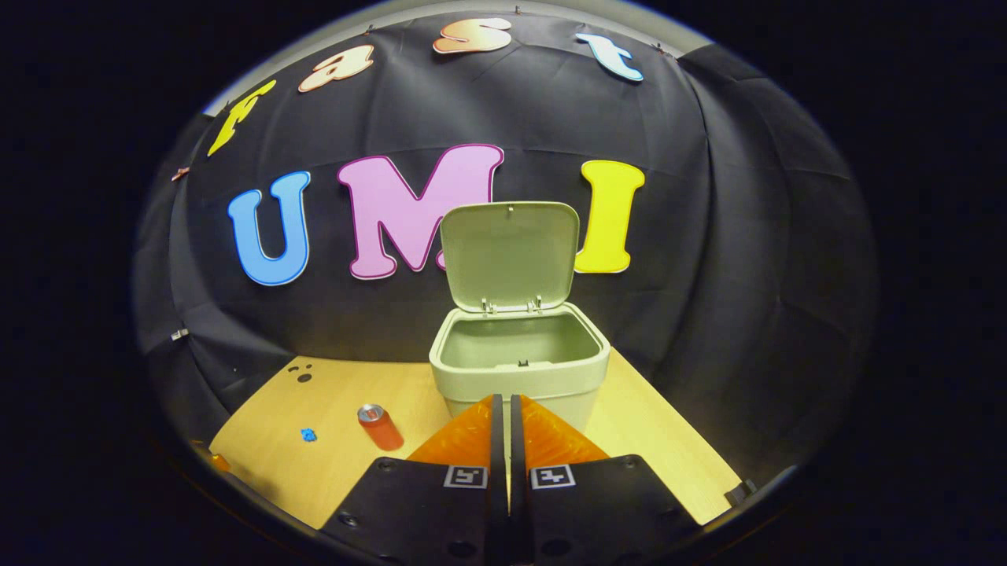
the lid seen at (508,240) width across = 19.3 cm
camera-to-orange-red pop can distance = 33.8 cm
